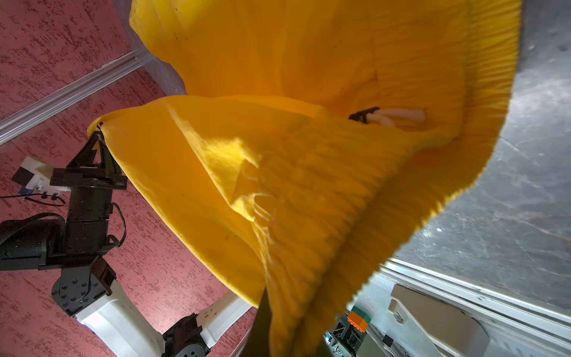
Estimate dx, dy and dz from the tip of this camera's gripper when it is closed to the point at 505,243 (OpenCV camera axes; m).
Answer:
(0.192, 0.006, 0.077)

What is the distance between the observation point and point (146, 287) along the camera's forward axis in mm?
697

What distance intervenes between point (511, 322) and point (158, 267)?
34.19 inches

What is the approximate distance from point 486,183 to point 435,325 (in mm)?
241

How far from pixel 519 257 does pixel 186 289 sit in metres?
0.872

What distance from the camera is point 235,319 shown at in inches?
18.39

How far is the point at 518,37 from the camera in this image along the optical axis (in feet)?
0.261

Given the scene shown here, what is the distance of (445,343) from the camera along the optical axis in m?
0.263

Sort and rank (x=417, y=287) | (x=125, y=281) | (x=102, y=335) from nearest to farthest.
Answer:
(x=417, y=287), (x=102, y=335), (x=125, y=281)

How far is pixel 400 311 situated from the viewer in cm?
34.5

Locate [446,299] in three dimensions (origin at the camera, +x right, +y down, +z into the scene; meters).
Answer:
(0.237, 0.170, 0.288)

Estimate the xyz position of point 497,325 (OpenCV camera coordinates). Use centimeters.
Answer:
(26.1, 17.3, 24.3)

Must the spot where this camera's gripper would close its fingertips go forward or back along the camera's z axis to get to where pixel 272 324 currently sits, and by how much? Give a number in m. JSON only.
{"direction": "back", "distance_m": 0.027}

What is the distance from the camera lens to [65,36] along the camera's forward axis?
50.5cm

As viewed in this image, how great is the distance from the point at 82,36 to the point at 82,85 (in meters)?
0.172

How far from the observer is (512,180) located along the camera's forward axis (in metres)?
0.137

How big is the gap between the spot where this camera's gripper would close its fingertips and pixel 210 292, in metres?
0.832

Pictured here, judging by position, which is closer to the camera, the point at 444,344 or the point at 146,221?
the point at 444,344

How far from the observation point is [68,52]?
54.1cm

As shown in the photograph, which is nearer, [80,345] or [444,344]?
[444,344]

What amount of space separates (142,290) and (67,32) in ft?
2.412

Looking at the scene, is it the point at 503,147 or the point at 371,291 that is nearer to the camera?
the point at 503,147

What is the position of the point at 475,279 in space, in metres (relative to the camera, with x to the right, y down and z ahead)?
(0.216, 0.111, 0.223)

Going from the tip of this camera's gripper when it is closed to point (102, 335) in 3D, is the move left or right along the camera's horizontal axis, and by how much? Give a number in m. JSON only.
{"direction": "left", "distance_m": 0.321}

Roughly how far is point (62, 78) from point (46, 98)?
81mm

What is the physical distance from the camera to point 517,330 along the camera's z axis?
0.741ft

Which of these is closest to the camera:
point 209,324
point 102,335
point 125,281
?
point 102,335
